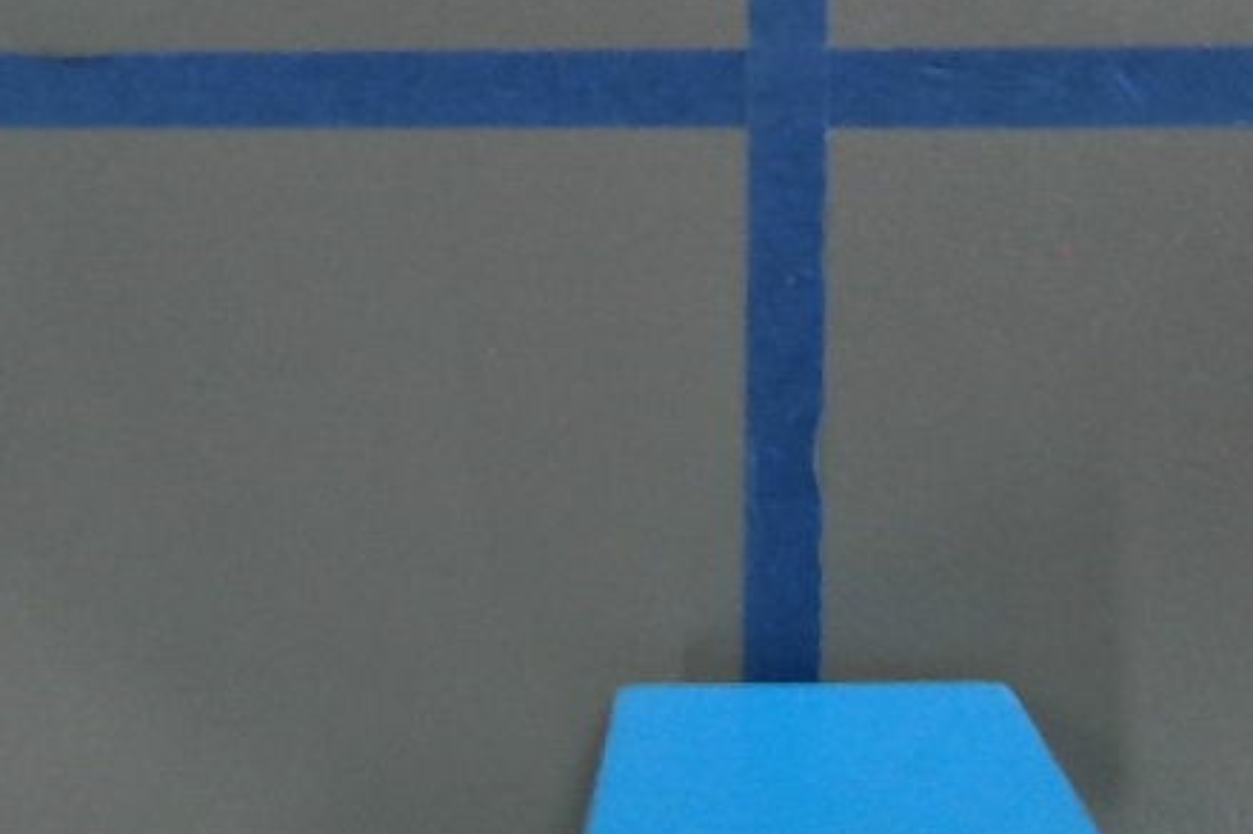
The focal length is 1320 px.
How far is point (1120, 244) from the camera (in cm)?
16.4
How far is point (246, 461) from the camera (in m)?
0.173
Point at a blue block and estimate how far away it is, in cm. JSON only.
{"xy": [760, 812], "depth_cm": 12.0}
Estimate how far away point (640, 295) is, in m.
0.169
